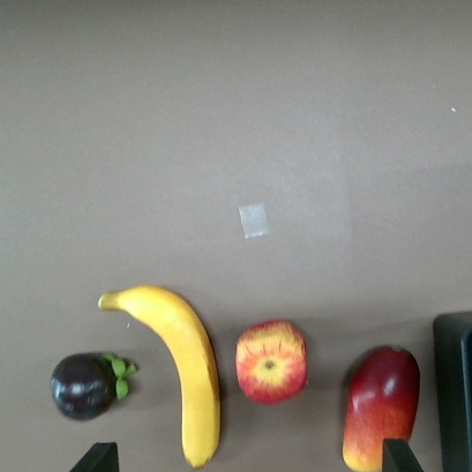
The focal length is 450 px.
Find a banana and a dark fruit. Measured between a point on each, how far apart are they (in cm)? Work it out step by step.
Banana: pixel (156, 306), depth ≈ 40.9 cm
Dark fruit: pixel (87, 381), depth ≈ 39.6 cm
Gap in the image plane ≈ 8.8 cm
Depth gap = 40.9 - 39.6 = 1.3 cm
Distance = √(gap in the image plane² + depth gap²) = √(8.8² + 1.3²) = 8.9 cm
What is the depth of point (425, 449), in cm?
44.8
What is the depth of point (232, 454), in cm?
45.1
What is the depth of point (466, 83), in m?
0.418
